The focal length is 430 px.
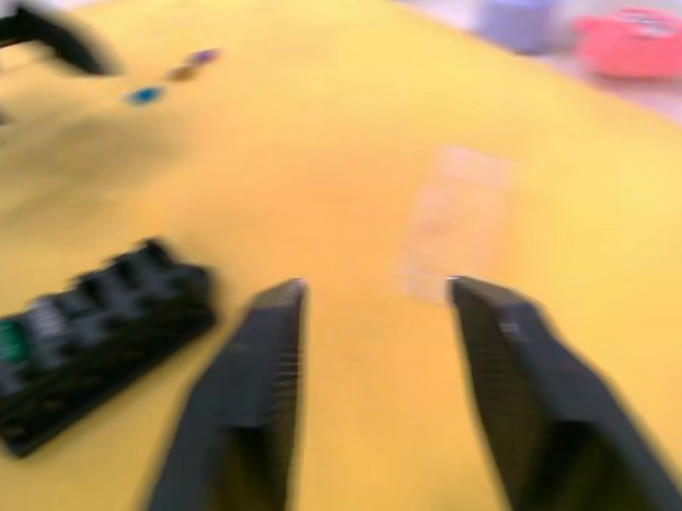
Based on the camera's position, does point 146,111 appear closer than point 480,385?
No

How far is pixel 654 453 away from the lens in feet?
0.187

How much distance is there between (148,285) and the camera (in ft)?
0.600

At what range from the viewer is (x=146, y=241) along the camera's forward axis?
7.76 inches

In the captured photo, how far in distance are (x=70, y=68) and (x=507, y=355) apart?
310 millimetres

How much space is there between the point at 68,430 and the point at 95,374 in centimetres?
2.6

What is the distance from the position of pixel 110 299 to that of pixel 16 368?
3.9cm

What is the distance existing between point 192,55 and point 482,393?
380 millimetres

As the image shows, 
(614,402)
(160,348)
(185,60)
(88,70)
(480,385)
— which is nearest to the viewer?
(614,402)

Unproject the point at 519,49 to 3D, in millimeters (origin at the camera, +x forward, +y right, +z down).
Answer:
(413, 171, -197)

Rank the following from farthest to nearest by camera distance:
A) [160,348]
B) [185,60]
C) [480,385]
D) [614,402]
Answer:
1. [185,60]
2. [160,348]
3. [480,385]
4. [614,402]

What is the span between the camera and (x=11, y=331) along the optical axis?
0.546 ft

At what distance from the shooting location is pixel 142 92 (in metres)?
0.332

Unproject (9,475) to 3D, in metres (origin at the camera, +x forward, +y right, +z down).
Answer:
(0.162, -0.124, 0.082)

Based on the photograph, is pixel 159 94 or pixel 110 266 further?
pixel 159 94

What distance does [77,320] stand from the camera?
0.171 m

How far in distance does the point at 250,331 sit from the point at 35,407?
13.9 centimetres

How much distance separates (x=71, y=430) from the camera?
171 millimetres

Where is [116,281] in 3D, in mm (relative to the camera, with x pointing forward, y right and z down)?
(185, -96, 11)

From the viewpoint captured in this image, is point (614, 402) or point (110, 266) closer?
point (614, 402)

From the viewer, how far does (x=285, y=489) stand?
0.069 metres

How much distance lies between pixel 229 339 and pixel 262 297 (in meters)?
0.015

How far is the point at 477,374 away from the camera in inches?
3.34
